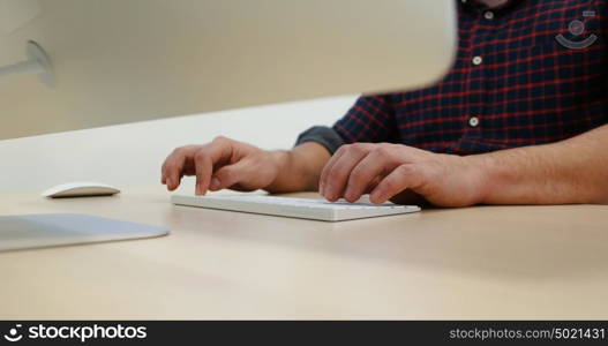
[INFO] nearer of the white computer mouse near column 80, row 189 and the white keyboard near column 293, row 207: The white keyboard
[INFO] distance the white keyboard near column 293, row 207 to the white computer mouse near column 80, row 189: 18 in
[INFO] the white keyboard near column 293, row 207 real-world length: 10 in
